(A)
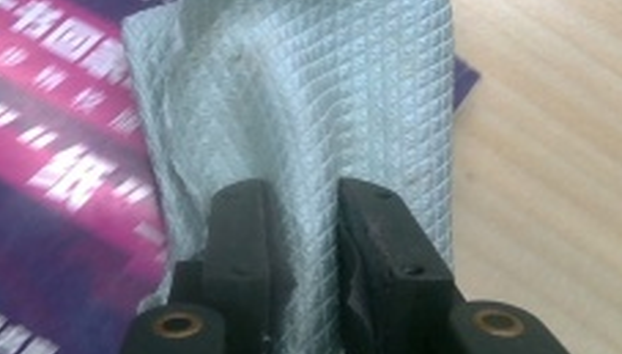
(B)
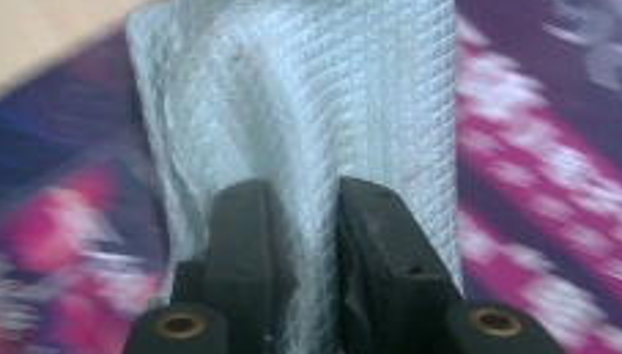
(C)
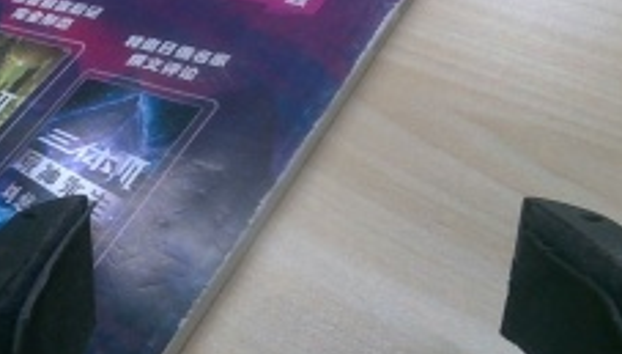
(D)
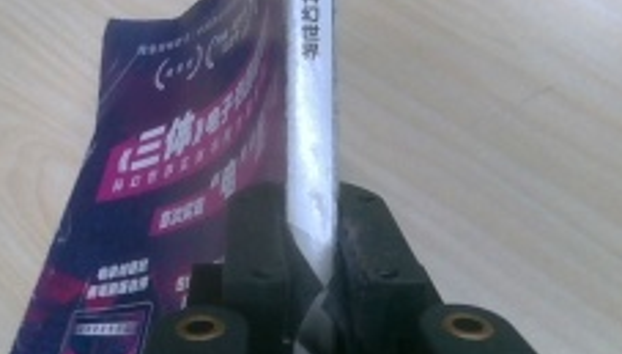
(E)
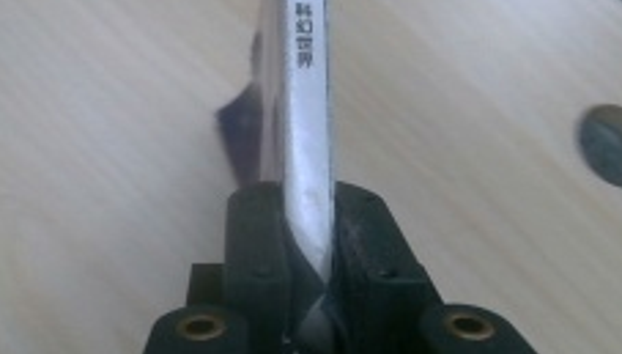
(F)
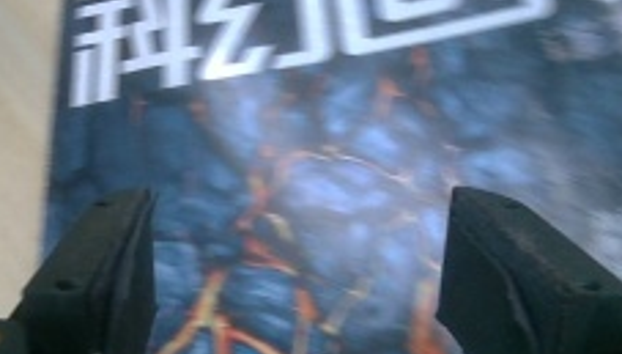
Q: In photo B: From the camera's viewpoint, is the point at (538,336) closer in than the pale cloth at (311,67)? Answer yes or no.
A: yes
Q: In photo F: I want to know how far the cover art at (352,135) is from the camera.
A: 16.7 cm
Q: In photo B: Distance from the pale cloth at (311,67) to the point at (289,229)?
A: 2.9 cm
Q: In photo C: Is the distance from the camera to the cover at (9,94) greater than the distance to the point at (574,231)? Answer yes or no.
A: yes
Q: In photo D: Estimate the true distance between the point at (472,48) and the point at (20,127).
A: 20.6 cm
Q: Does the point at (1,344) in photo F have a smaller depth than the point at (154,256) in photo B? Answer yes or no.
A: yes
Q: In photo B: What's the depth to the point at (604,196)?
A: 13.3 cm
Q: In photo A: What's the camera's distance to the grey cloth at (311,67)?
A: 10.3 cm
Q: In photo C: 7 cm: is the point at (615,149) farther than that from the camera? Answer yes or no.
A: yes
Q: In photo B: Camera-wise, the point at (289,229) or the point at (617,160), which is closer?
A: the point at (289,229)
